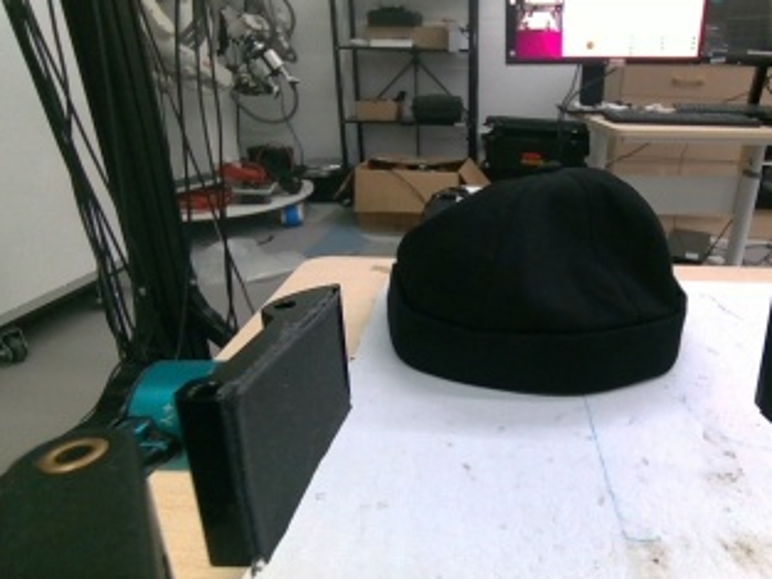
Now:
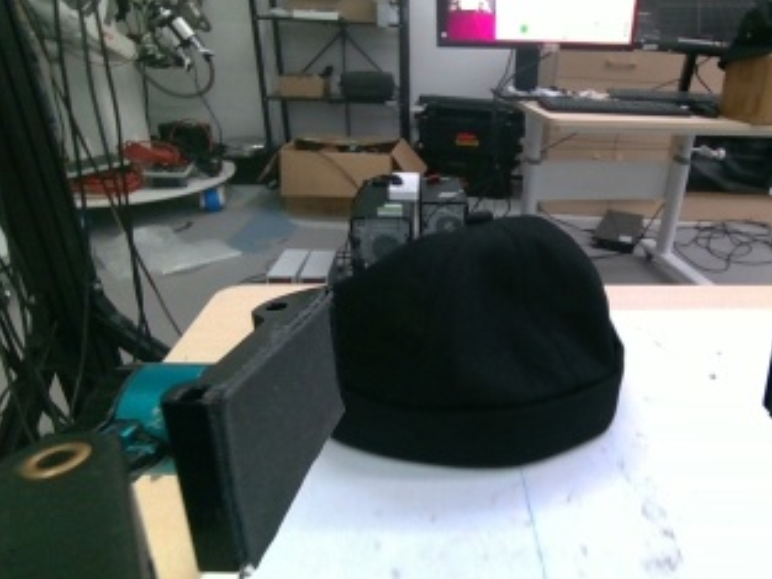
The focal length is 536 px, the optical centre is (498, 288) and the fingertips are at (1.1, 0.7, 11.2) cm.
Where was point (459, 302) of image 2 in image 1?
[529, 234]
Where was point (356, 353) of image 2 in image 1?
[431, 281]
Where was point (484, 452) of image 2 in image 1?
[550, 374]
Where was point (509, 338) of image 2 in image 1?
[574, 273]
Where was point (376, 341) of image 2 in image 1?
[450, 269]
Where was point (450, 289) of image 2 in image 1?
[520, 222]
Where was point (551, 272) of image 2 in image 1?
[614, 213]
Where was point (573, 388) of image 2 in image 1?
[635, 320]
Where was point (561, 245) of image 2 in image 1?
[624, 192]
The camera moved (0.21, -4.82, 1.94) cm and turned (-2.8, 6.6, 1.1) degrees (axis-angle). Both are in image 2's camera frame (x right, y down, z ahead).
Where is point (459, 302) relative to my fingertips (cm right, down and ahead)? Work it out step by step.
In image 1: (529, 234)
Lens distortion: small
Without the rotation = (529, 234) rotated by (2.8, -6.6, -1.1) degrees = (466, 207)
Disparity in y = 207 − 302 = -95 px
Pixels from centre = 207 − 288 = -81 px
Depth = (focal length × move down − pixels from centre × move ahead) ÷ disparity = (536 × (-4.82) − (-81) × 1.94) ÷ (-95) = (-2583.52 − (-157.14)) ÷ (-95) = -2426.38 ÷ (-95) = 25.5 cm
Right of the camera = (x − centre x) × depth ÷ focal length = (459 − 498) × 25.5 ÷ 536 = -1.9 cm
Down from the camera = (y − centre y) × depth ÷ focal length = (302 − 288) × 25.5 ÷ 536 = 0.7 cm
From the fingertips = (right, down, depth) − fingertips = (-1.9, 0.7, 25.5) − (1.1, 0.7, 11.2) = (-3.0, 0.0, 14.3) cm
Would the fingertips close on that exact spot? no
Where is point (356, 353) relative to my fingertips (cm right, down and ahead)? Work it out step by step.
In image 1: (431, 281)
Lens distortion: small
Without the rotation = (431, 281) rotated by (2.8, -6.6, -1.1) degrees = (367, 256)
Disparity in y = 256 − 353 = -97 px
Pixels from centre = 256 − 288 = -32 px
Depth = (focal length × move down − pixels from centre × move ahead) ÷ disparity = (536 × (-4.82) − (-32) × 1.94) ÷ (-97) = (-2583.52 − (-62.08)) ÷ (-97) = -2521.44 ÷ (-97) = 26.0 cm
Right of the camera = (x − centre x) × depth ÷ focal length = (356 − 498) × 26.0 ÷ 536 = -6.9 cm
Down from the camera = (y − centre y) × depth ÷ focal length = (353 − 288) × 26.0 ÷ 536 = 3.2 cm
From the fingertips = (right, down, depth) − fingertips = (-6.9, 3.2, 26.0) − (1.1, 0.7, 11.2) = (-8.0, 2.5, 14.8) cm
Would the fingertips close on that exact spot? no
